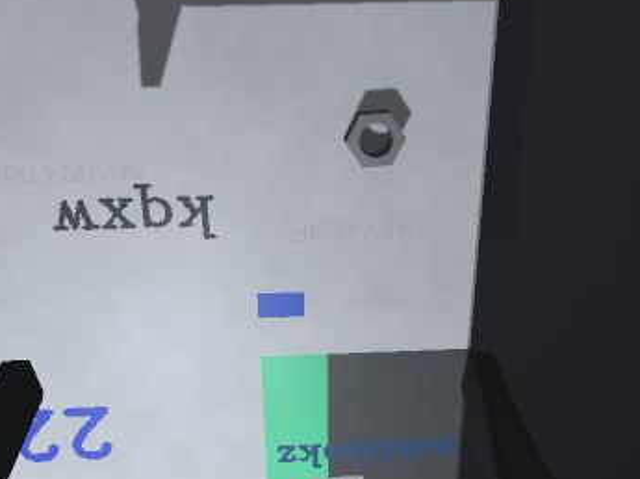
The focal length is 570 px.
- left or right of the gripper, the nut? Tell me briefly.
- From the hand's current position, the nut is to the right.
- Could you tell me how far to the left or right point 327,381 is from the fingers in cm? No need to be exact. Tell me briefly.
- In the left-right direction, point 327,381 is displaced from the claw by 2 centimeters right.
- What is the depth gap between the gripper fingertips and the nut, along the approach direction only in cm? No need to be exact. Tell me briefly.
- The gripper's remaining advance to be level with the nut is 9 centimeters.
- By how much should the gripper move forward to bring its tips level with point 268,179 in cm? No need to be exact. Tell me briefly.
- Looking down the gripper's axis, the fingertips are behind point 268,179 by 10 centimeters.
